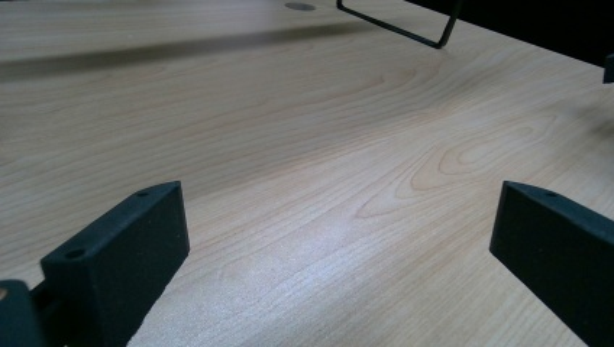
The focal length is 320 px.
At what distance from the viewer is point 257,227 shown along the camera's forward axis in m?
0.203

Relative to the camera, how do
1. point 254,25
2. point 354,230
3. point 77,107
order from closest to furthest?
point 354,230, point 77,107, point 254,25

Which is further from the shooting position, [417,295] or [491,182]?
[491,182]

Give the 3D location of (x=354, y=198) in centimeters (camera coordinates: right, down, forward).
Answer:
(3.5, 1.8, 23.4)

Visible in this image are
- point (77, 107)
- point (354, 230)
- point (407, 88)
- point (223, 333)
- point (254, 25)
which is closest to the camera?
point (223, 333)

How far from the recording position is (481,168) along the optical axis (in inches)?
11.10

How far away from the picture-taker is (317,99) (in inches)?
14.04

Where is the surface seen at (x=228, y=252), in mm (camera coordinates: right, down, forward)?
(-47, 46, 186)

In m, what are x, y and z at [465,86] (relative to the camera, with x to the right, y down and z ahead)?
(0.217, -0.121, 0.429)

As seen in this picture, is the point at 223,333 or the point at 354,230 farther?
the point at 354,230

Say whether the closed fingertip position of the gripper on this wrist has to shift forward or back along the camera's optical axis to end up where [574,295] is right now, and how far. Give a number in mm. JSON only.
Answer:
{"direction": "back", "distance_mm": 45}

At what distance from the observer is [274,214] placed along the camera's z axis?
214 millimetres

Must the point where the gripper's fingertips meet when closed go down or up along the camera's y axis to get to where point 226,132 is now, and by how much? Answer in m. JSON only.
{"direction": "up", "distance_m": 0.045}

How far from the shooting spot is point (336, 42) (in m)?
0.525

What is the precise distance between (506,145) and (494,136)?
0.016 meters

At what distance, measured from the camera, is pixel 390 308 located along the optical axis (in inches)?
6.65

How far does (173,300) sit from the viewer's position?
0.160 metres

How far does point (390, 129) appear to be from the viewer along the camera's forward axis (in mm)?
319

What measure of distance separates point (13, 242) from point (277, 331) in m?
0.158

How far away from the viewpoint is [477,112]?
0.369 metres

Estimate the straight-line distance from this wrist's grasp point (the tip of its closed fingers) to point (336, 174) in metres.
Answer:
0.142

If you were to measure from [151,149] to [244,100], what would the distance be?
0.116 m

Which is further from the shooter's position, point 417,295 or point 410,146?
point 410,146

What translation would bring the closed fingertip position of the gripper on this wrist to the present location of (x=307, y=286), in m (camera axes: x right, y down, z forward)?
(-0.009, 0.055, 0.061)

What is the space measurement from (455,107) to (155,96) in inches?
13.27

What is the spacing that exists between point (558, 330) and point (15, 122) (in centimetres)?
41.5

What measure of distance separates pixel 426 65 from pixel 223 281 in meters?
0.441
